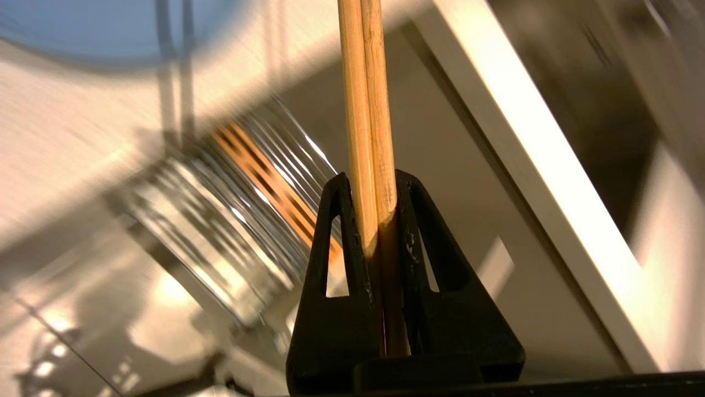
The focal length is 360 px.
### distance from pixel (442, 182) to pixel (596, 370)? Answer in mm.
It's about 397 millimeters.

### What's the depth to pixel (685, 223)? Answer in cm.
Roughly 62.7 centimeters from the viewpoint.

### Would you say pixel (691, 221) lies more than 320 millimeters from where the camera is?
Yes.

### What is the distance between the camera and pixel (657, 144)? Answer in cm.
Pixel (657, 144) sits about 66.0 centimeters away.

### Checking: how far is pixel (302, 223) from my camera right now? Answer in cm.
Approximately 59.0 centimeters.

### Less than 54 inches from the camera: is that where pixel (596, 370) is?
Yes.

